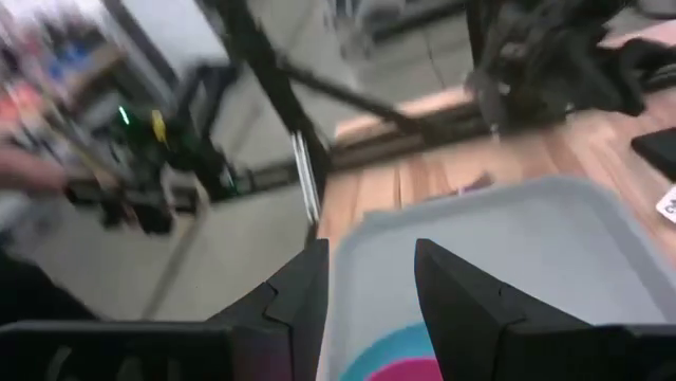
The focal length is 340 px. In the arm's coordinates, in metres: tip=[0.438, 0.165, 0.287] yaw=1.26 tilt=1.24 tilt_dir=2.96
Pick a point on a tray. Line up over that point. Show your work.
Tray: at (507, 243)
Where the gripper would land: below the image
Error right in the image ≈ 0.100 m
Error up in the image ≈ 0.210 m
Image right, in the arm's axes = (cos(yaw), sin(yaw)) = (cos(1.26), sin(1.26)) = (0.306, 0.952)
Image up, in the arm's axes = (-sin(yaw), cos(yaw)) = (-0.952, 0.306)
Move = error right × image right + error up × image up = 0.100 × (0.306, 0.952) + 0.210 × (-0.952, 0.306) = (-0.169, 0.159) m
Target = tip + move = (0.438, 0.165) + (-0.169, 0.159) = (0.269, 0.324) m
Distance to move = √((-0.169)² + 0.159²) = 0.232 m
Lined up already (within 0.02 m)? 0.232 ≥ 0.02, so no
